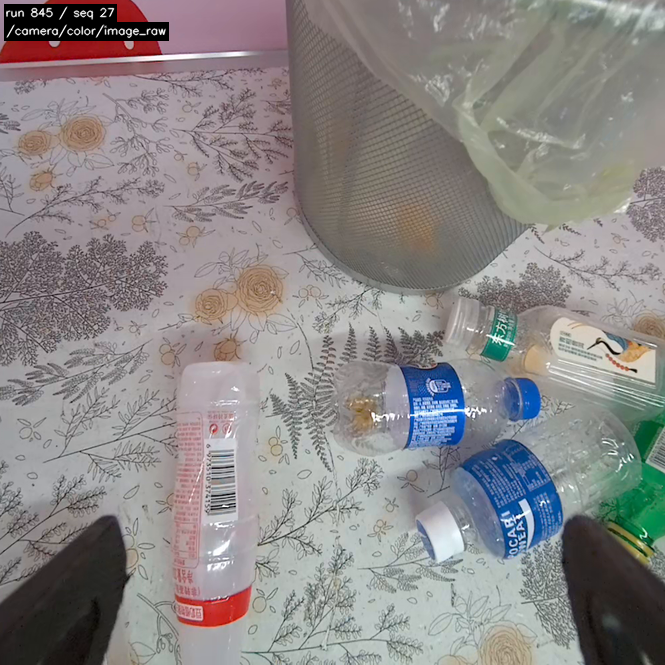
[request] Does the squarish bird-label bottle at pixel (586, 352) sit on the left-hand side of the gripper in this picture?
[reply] No.
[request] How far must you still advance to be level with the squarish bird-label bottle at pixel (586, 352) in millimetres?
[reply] 218
